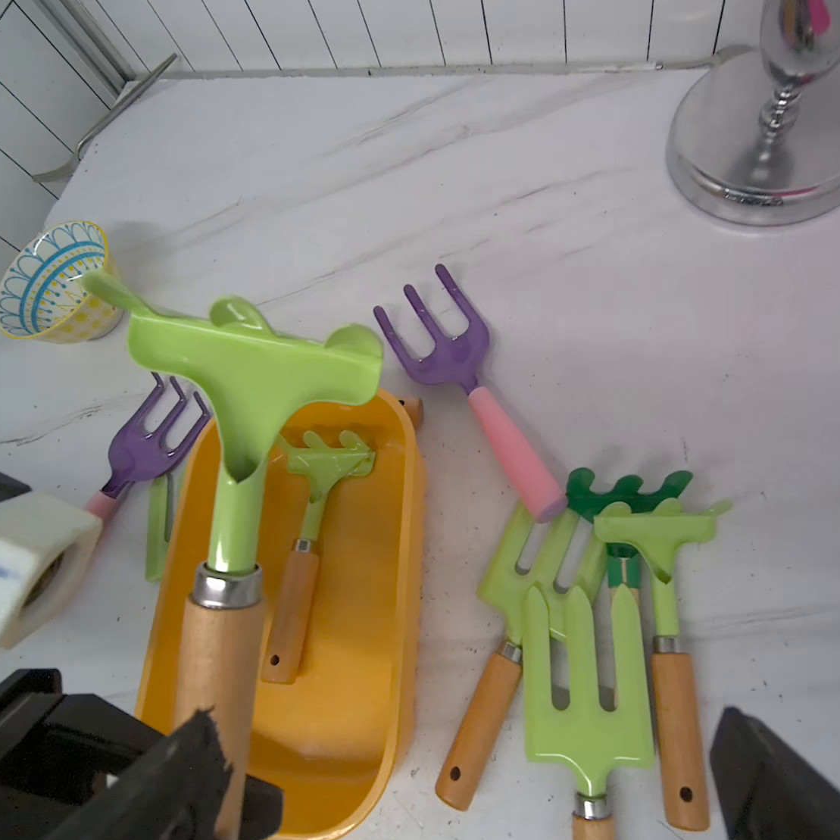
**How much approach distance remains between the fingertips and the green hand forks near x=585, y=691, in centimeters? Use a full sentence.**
The forward offset of the green hand forks near x=585, y=691 from the gripper's fingertips along the gripper's pointing direction is 14.0 centimeters.

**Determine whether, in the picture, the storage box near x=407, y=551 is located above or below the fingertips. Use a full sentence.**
The storage box near x=407, y=551 appears above the fingertips in the picture.

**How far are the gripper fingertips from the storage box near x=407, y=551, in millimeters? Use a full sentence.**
Measured at the fingertips, my distance to the storage box near x=407, y=551 is 204 millimeters.

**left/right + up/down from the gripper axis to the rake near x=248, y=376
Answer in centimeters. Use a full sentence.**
The alignment correction needed for the rake near x=248, y=376 in the gripper's frame is 7.0 centimeters to the left and 3.8 centimeters up.

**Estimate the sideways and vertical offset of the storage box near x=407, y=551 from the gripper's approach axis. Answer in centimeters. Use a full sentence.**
To center the storage box near x=407, y=551 on the tool axis, the gripper moves 4.1 centimeters to the left and 9.1 centimeters down.

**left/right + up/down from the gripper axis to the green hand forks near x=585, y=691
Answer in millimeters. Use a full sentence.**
To center the green hand forks near x=585, y=691 on the tool axis, the gripper moves 61 millimeters to the right and 153 millimeters down.

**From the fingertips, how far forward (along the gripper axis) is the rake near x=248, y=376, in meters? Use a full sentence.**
Counting only the direction the gripper points, the rake near x=248, y=376 is ahead of the jaw tips by 0.086 meters.

